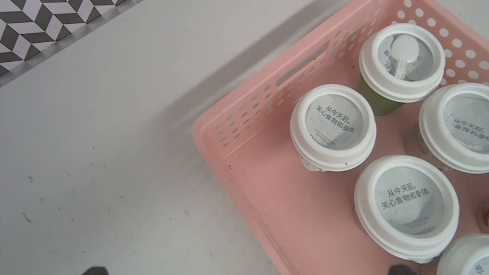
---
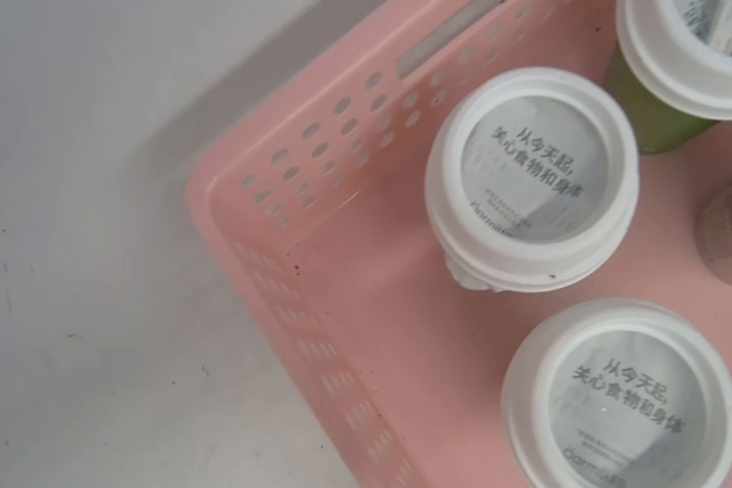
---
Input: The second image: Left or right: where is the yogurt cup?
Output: right
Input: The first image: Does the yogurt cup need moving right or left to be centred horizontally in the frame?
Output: left
